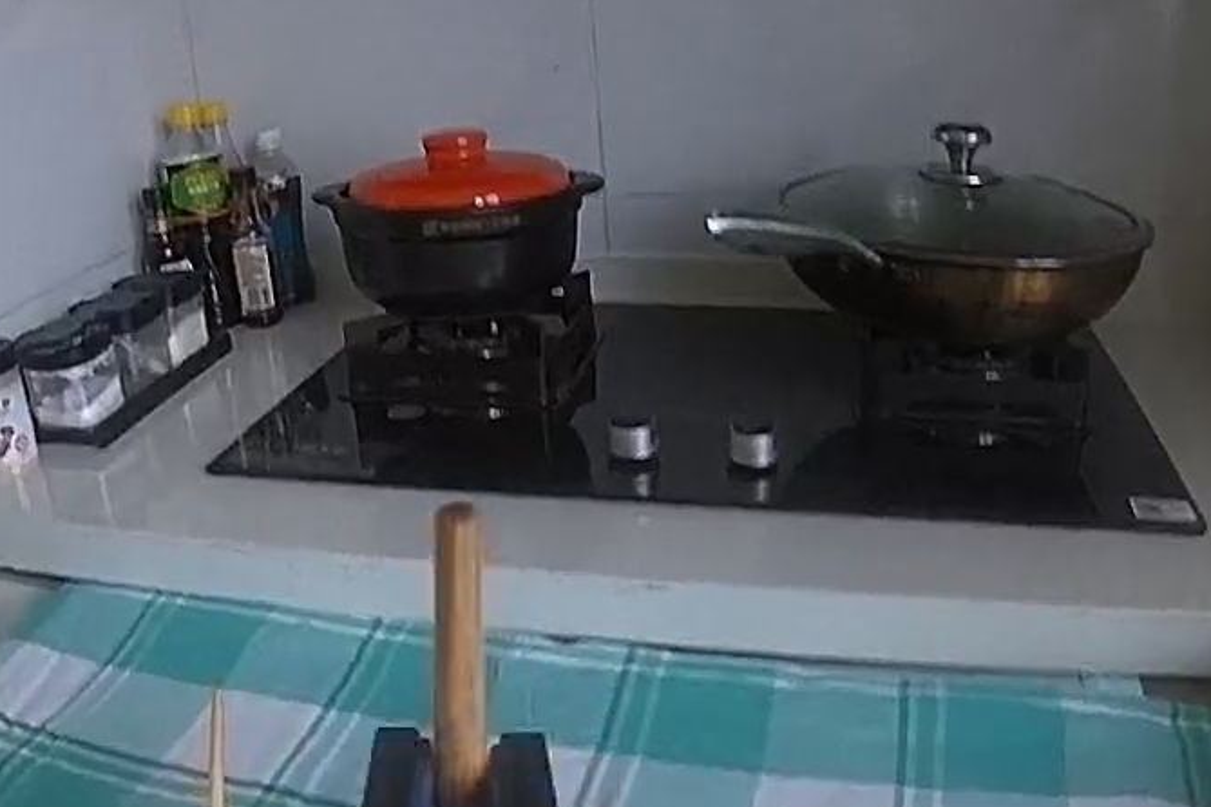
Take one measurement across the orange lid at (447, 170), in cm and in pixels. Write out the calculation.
Physical size ≈ 18.1 cm
Opposite edges: (356, 174), (564, 165)
Size in pixels = sqrt((564 - 356)^2 + (174 - 165)^2) = 208 px
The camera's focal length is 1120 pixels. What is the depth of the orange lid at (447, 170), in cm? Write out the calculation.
Depth = focal length * physical size / size in pixels = 1120 * 18.1 / 208 = 97.5 cm
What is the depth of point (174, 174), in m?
1.146
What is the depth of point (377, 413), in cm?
93.7
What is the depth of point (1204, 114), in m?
0.910
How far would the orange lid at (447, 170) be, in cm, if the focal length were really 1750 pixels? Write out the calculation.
Depth = focal length * physical size / size in pixels = 1750 * 18.1 / 208 = 152.3 cm
